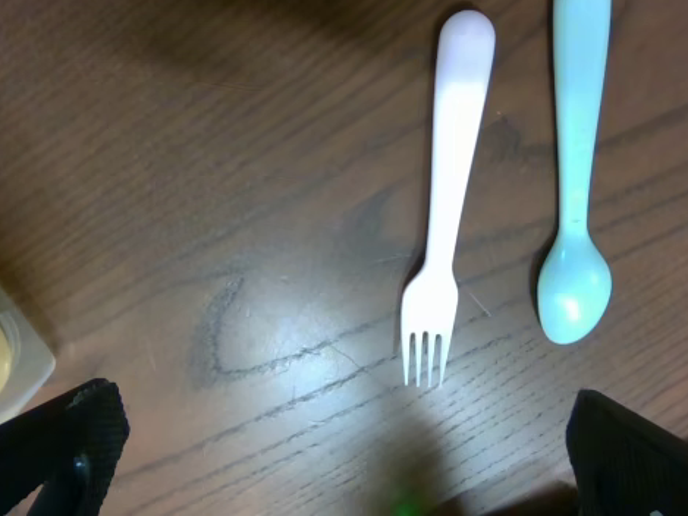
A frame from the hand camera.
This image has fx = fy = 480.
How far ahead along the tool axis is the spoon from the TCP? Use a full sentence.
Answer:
For the fingertips to be even with the spoon, the arm must advance 116 millimetres.
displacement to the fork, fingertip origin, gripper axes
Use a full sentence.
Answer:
I can touch the fork with my fingertips by moving 48 millimetres right, 68 millimetres up and 129 millimetres forward.
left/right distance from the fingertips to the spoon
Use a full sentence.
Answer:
The left-right offset of the spoon with respect to the end effector is 104 millimetres right.
